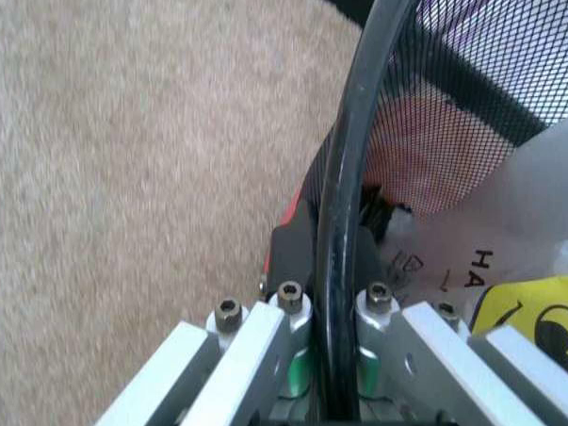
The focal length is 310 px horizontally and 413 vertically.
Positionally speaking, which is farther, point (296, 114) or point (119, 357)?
point (296, 114)

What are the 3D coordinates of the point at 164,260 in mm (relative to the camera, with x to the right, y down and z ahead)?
(-123, 37, 315)

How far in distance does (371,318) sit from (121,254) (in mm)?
287

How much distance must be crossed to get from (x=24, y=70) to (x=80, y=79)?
1.91 inches

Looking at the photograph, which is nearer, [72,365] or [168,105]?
[72,365]

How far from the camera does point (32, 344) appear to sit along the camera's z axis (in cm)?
26.9

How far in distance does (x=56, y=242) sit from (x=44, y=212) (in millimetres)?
25

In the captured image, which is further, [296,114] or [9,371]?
[296,114]

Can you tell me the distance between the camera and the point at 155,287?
1.011 feet

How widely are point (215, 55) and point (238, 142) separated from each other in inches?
3.45

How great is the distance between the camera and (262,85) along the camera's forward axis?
1.260 feet

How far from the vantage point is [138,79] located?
341mm

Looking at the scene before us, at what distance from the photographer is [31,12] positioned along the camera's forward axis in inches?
12.69

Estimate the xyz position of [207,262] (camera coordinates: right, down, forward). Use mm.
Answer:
(-81, 40, 327)

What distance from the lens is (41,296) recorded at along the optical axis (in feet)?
0.912

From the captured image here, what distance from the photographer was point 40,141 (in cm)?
30.2

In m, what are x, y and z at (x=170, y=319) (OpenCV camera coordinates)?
(-0.113, 0.081, 0.307)

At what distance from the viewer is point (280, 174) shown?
0.371m

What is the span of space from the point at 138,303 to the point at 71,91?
180 millimetres

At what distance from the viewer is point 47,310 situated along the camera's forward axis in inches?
10.91

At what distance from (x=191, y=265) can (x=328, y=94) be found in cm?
24.2
